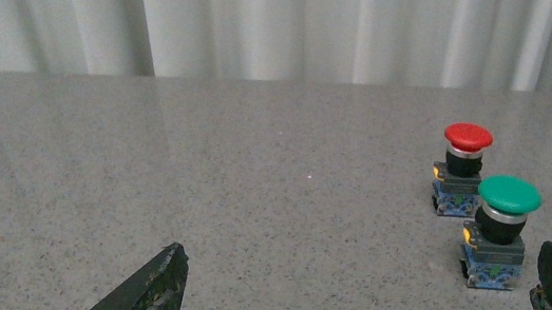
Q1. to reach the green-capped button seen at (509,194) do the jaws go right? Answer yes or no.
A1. Yes

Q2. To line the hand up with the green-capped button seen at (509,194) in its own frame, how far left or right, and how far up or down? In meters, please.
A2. The alignment correction needed for the green-capped button seen at (509,194) in the end effector's frame is 0.112 m right and 0.081 m down.

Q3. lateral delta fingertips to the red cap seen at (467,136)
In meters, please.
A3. The side-to-side move that centers the gripper on the red cap seen at (467,136) is 0.113 m right.

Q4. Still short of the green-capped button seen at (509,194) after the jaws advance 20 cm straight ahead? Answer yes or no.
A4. No

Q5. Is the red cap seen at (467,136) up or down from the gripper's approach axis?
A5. For pointing at the red cap seen at (467,136), the required vertical shift in the end effector's frame is down.

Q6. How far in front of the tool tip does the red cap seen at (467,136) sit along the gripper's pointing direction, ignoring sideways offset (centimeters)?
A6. Depth-wise, along the approach, the red cap seen at (467,136) lies in front of the fingers by 22.7 cm.

